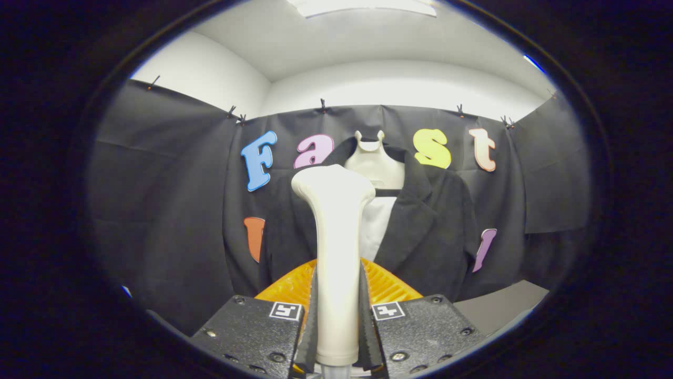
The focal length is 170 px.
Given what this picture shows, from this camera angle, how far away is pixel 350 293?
0.308ft

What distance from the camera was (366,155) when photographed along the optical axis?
0.315 metres

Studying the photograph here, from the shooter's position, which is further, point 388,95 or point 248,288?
point 388,95

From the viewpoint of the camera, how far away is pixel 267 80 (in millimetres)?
1461

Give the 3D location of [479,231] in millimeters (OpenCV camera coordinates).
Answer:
(690, 226, 610)

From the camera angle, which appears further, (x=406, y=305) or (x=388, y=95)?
(x=388, y=95)

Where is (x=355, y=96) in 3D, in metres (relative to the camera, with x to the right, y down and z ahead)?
(0.096, -0.766, 1.001)

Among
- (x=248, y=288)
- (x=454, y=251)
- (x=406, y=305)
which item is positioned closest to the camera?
(x=406, y=305)

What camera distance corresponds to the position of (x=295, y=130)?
2.819 ft

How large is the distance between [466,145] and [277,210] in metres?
0.922

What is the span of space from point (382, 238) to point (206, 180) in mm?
868

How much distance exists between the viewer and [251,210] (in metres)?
0.790

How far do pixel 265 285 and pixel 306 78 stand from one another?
70.44 inches

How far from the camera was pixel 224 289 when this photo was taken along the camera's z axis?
602 mm

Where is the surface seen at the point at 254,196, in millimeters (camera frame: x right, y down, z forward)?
(-453, 28, 805)

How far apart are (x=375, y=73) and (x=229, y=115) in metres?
1.119

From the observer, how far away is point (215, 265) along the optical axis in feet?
2.002

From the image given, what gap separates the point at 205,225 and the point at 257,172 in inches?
16.84

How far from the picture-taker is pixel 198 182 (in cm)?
60.7

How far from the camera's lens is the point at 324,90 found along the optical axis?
1126 mm

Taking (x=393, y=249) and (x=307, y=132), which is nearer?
(x=393, y=249)

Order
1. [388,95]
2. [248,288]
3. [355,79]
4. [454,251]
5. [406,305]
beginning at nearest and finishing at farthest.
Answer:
[406,305] < [454,251] < [248,288] < [388,95] < [355,79]

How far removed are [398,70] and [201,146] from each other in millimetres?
1469
